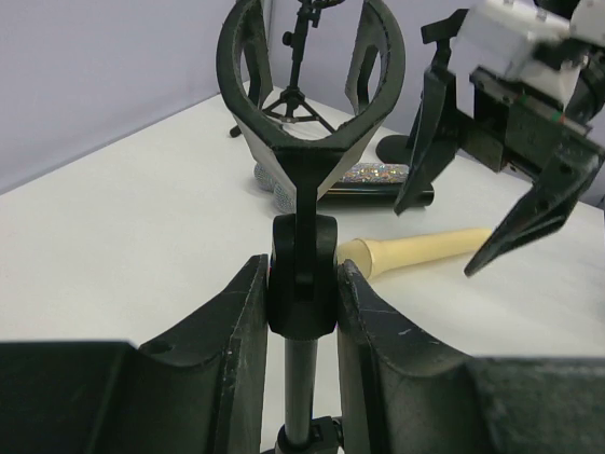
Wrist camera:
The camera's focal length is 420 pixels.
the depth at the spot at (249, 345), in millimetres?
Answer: 90
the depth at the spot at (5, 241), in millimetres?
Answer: 456
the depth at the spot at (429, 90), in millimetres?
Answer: 297
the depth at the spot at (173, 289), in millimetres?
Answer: 440
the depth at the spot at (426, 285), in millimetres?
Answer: 500
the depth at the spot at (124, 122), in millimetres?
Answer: 678
